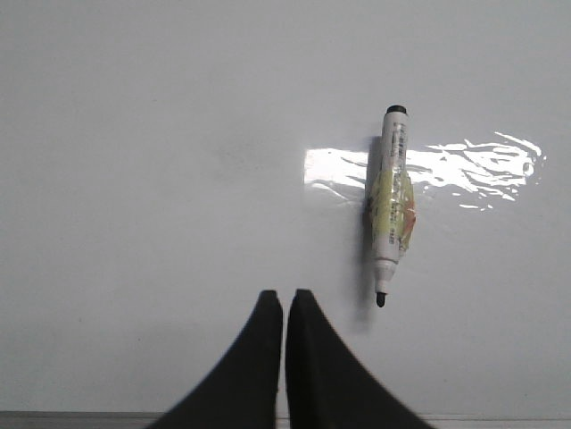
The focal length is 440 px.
| the spot at pixel (x=326, y=24) depth estimate | 34.5 cm |
| the spot at pixel (x=191, y=238) depth | 27.1 cm |
| the spot at pixel (x=254, y=293) ↔ the spot at pixel (x=333, y=299) distance | 4.7 cm |
| more remote of the spot at pixel (x=289, y=65) and the spot at pixel (x=254, y=293) | The spot at pixel (x=289, y=65) |
| further back: the spot at pixel (x=512, y=259) or the spot at pixel (x=471, y=84) | The spot at pixel (x=471, y=84) |
| camera depth of the spot at pixel (x=333, y=299) | 26.2 cm |
| direct distance the spot at pixel (x=326, y=24)–the spot at pixel (x=289, y=65) | 5.0 cm |
